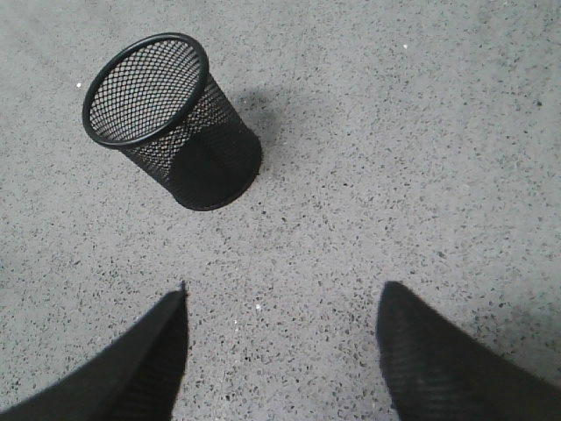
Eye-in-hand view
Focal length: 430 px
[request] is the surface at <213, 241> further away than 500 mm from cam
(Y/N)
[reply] N.
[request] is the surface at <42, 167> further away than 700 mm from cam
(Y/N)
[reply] N.
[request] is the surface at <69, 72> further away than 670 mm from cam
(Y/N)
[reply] N.
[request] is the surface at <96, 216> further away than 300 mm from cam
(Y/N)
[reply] Y.
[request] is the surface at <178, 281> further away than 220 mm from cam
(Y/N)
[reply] Y.
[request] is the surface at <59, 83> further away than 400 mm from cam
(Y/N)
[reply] Y.
